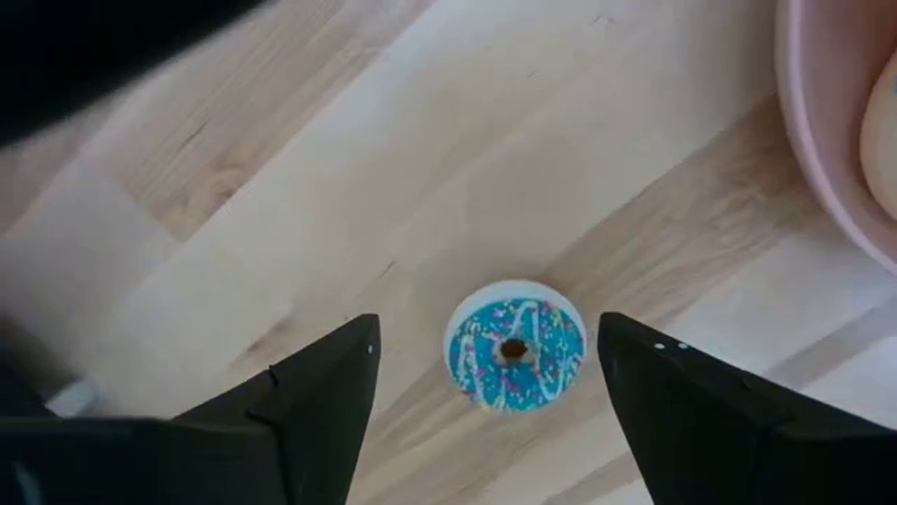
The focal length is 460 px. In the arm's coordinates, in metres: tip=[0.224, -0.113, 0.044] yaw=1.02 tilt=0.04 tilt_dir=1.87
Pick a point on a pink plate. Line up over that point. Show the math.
Pink plate: at (829, 126)
Spot straight below the gripper: (477, 261)
Offset right in the image: about 0.100 m
Offset up in the image: about 0.047 m
Image right, in the arm's axes = (cos(yaw), sin(yaw)) = (cos(1.02), sin(1.02)) = (0.523, 0.852)
Image up, in the arm's axes = (-sin(yaw), cos(yaw)) = (-0.852, 0.523)
Move = offset right * image right + offset up * image up = 0.100 * (0.523, 0.852) + 0.047 * (-0.852, 0.523) = (0.012, 0.110) m
Goal = tip + move = (0.224, -0.113) + (0.012, 0.110) = (0.236, -0.003) m
Distance to move = sqrt(0.012^2 + 0.110^2) = 0.111 m
Lined up before moving (within 0.02 m)? 0.111 >= 0.02, so no
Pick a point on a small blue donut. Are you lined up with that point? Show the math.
Small blue donut: at (512, 348)
Spot straight below the gripper: (477, 261)
Offset right in the image: about 0.011 m
Offset up in the image: about -0.025 m
Image right, in the arm's axes = (cos(yaw), sin(yaw)) = (cos(1.02), sin(1.02)) = (0.523, 0.852)
Image up, in the arm's axes = (-sin(yaw), cos(yaw)) = (-0.852, 0.523)
Move = offset right * image right + offset up * image up = 0.011 * (0.523, 0.852) + (-0.025) * (-0.852, 0.523) = (0.027, -0.004) m
Goal = tip + move = (0.224, -0.113) + (0.027, -0.004) = (0.251, -0.117) m
Distance to move = sqrt(0.027^2 + (-0.004)^2) = 0.027 m
Lined up (within 0.02 m)? 0.027 >= 0.02, so no
